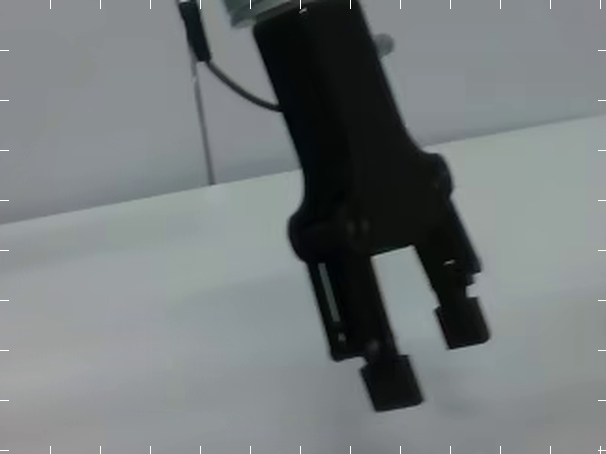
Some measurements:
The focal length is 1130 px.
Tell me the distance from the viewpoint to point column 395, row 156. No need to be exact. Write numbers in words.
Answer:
Four hundred twenty-four millimetres
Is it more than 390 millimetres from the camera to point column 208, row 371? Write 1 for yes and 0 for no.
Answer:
1
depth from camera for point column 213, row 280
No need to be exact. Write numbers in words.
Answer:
Seven hundred twenty-one millimetres
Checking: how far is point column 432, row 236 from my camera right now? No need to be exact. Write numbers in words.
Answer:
Four hundred forty-nine millimetres
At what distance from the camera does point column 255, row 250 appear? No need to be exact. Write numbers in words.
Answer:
Seven hundred sixty-five millimetres
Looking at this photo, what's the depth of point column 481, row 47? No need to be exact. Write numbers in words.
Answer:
Nine hundred fifty-one millimetres
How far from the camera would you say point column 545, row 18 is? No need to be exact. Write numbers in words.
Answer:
Nine hundred fifty-three millimetres
